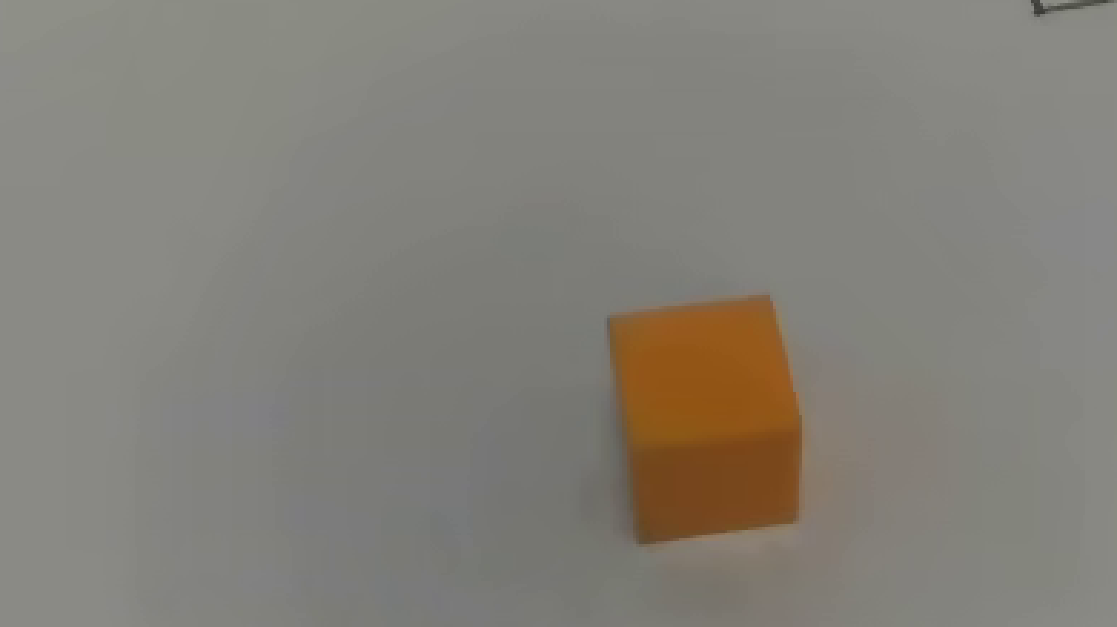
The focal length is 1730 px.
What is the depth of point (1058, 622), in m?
0.386
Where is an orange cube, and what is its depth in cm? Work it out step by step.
Pixel: (706, 413)
Edges: (695, 303), (725, 530)
Size in the image = sqrt((725 - 695)^2 + (530 - 303)^2) = 229 px
Actual size ≈ 5.2 cm
Distance = focal length * actual size / size in the image = 1730 * 5.2 / 229 = 39.3 cm
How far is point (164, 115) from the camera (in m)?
0.492
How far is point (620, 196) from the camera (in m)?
0.470
